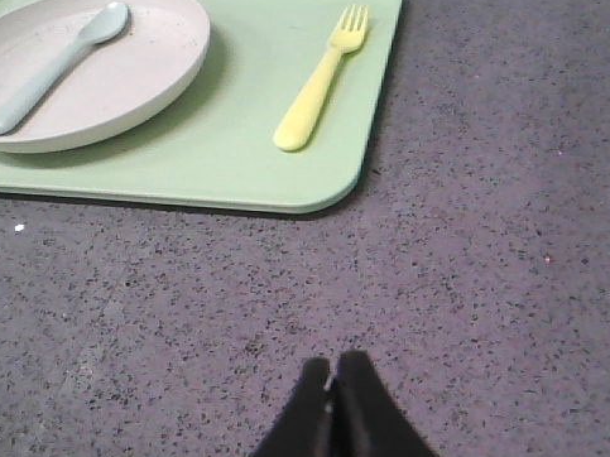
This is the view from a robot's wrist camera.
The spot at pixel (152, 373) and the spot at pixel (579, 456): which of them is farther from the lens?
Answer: the spot at pixel (152, 373)
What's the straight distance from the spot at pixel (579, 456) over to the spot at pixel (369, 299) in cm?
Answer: approximately 11.3 cm
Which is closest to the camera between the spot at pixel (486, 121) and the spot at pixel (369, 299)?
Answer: the spot at pixel (369, 299)
